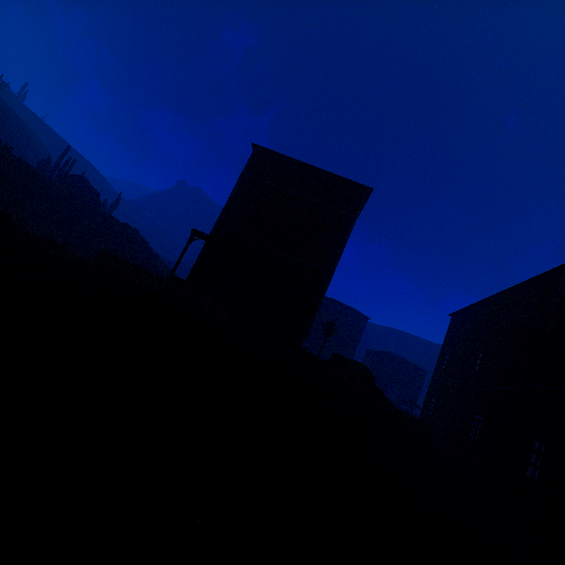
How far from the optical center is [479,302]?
2106 centimetres

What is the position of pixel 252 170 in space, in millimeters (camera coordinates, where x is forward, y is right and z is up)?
(18656, -2011, 7375)

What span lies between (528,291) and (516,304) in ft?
3.55

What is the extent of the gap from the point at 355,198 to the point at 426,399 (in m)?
18.7

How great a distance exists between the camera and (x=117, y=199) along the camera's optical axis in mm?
45375

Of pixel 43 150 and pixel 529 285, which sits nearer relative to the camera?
pixel 529 285

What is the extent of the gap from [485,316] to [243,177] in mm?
19234

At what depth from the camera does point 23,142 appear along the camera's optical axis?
47.3 meters

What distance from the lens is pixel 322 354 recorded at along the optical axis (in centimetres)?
4309

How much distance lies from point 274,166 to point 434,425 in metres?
21.9

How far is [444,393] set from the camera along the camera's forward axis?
21484 mm

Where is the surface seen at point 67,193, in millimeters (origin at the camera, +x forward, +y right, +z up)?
(28234, -21485, 8867)

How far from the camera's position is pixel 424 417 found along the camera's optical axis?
77.8 feet

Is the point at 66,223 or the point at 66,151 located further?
the point at 66,151

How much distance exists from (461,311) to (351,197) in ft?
49.6

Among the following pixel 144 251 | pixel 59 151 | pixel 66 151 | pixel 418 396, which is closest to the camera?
pixel 144 251

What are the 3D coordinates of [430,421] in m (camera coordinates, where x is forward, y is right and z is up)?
(22.08, 11.56, -10.87)

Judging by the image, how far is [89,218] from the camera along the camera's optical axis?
28641 mm

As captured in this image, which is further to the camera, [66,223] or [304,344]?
[304,344]

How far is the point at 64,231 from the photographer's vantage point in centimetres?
2475

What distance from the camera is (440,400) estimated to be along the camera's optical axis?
2161 centimetres

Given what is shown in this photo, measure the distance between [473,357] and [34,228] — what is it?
109 ft

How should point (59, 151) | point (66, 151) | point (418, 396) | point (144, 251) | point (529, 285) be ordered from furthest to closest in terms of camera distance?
point (59, 151), point (418, 396), point (66, 151), point (144, 251), point (529, 285)
